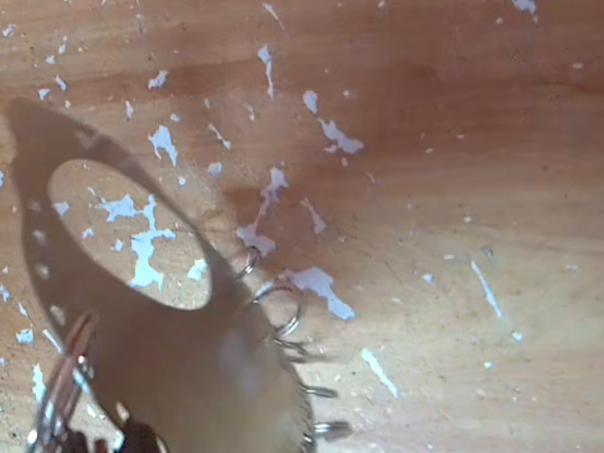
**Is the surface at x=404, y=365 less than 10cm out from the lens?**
no

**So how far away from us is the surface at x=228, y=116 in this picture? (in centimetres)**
28.5

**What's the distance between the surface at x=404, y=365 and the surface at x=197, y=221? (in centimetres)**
9.9

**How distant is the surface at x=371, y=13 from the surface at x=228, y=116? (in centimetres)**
7.6

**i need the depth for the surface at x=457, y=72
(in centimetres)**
27.8

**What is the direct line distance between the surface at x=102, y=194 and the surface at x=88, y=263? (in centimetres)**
3.2

